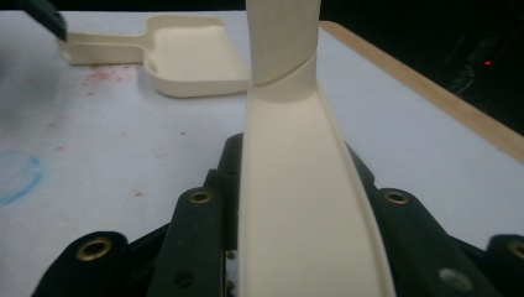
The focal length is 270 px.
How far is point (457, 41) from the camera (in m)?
1.301
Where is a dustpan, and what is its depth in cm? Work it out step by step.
Position in the image: (185, 56)
Endpoints: (63, 56), (239, 56)
Span in pixels = 239 - 63 = 176 px
Actual span ~ 17.9 cm
Distance from the camera = focal length * actual span / span in pixels = 270 * 17.9 / 176 = 27.5 cm
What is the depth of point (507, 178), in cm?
22.5
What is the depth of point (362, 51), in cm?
42.6
